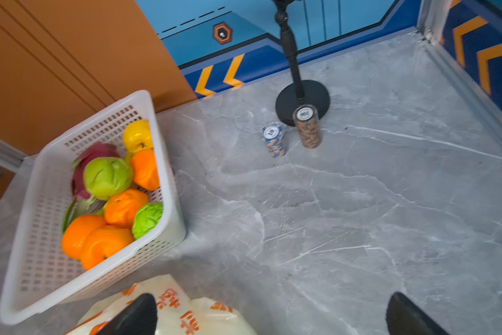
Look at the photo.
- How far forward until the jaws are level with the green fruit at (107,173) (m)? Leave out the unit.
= 0.30
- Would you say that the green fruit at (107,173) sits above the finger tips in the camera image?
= yes
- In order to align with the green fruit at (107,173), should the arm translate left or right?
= left
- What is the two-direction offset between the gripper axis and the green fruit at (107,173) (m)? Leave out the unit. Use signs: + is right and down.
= (-0.28, 0.10)
